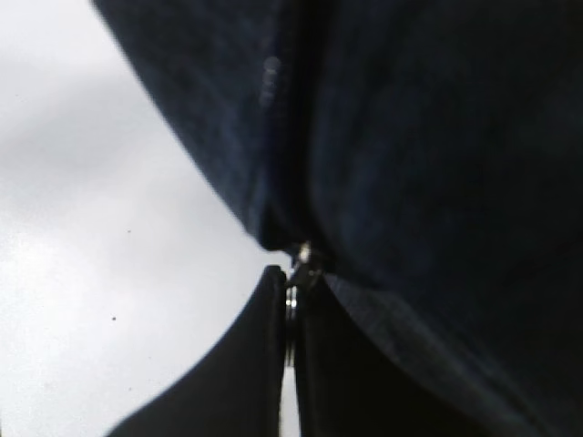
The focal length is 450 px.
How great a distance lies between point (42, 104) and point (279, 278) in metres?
0.189

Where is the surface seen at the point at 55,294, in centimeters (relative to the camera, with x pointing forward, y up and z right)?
(18.5, -3.8, -9.8)

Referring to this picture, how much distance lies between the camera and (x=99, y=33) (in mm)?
250

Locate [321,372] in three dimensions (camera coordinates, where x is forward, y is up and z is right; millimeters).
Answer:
(72, -27, 4)

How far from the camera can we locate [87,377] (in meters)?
0.168

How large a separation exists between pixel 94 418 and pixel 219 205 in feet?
0.300

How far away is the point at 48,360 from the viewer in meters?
0.173

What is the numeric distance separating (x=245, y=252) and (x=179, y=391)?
0.116 meters

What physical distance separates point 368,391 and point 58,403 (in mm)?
145

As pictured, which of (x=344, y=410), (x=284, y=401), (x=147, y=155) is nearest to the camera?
(x=344, y=410)

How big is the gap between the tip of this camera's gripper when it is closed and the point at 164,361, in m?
0.074

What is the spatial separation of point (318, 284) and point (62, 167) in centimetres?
16.3

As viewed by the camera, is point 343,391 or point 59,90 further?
point 59,90

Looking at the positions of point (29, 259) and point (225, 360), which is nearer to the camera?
point (225, 360)

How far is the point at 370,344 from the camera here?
80 millimetres

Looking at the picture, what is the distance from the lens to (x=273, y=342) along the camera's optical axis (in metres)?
0.081

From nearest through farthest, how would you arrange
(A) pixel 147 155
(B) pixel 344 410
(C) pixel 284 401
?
1. (B) pixel 344 410
2. (C) pixel 284 401
3. (A) pixel 147 155

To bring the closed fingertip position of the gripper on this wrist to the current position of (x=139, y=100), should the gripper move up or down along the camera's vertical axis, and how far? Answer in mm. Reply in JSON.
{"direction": "up", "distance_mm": 77}

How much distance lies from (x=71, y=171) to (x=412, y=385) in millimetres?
194

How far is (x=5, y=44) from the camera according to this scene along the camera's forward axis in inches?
10.00

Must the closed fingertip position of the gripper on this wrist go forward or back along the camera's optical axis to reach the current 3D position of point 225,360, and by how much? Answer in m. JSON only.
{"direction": "back", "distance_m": 0.046}

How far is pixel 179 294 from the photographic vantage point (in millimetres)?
178

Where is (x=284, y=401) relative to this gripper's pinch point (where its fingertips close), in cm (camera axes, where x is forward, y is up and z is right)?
(3.4, -4.4, -0.2)

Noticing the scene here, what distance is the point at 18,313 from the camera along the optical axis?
0.183m

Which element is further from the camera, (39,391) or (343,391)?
(39,391)

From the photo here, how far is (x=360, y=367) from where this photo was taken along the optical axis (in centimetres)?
7.3

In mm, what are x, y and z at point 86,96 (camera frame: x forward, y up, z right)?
(231, 54, -106)
